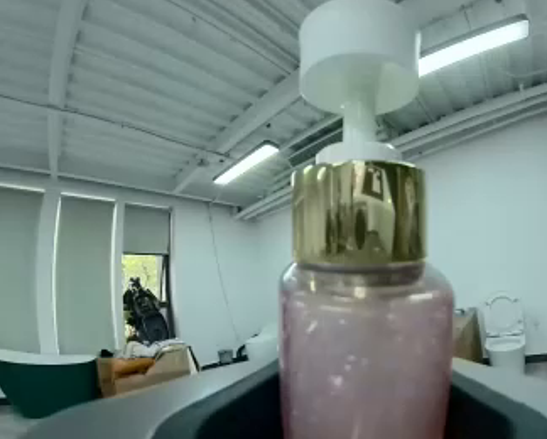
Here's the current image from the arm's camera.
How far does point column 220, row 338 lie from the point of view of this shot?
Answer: 386 centimetres
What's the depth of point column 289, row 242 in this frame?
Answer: 407 centimetres
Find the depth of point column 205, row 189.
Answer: 414 centimetres
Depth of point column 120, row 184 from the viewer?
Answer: 344 centimetres
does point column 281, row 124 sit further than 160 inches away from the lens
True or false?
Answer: false
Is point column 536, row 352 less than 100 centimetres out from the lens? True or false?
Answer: false
